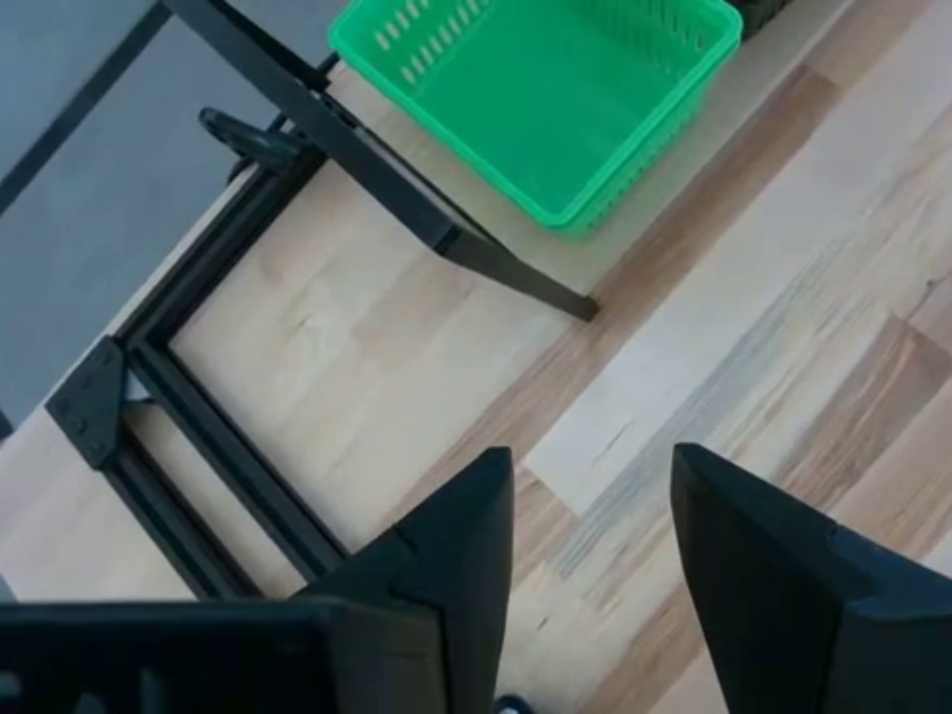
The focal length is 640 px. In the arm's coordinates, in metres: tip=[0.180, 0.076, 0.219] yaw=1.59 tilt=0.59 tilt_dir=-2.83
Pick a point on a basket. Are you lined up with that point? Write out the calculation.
Basket: at (554, 86)
Going straight down, the gripper lands at: (640, 493)
Error right in the image ≈ -0.033 m
Error up in the image ≈ 0.202 m
Image right, in the arm's axes = (cos(yaw), sin(yaw)) = (cos(1.59), sin(1.59)) = (-0.019, 1.000)
Image up, in the arm's axes = (-sin(yaw), cos(yaw)) = (-1.000, -0.019)
Move = error right × image right + error up × image up = -0.033 × (-0.019, 1.000) + 0.202 × (-1.000, -0.019) = (-0.201, -0.037) m
Target = tip + move = (0.180, 0.076) + (-0.201, -0.037) = (-0.021, 0.039) m
Length of the move = √((-0.201)² + (-0.037)²) = 0.204 m
Lined up (within 0.02 m)? 0.204 ≥ 0.02, so no
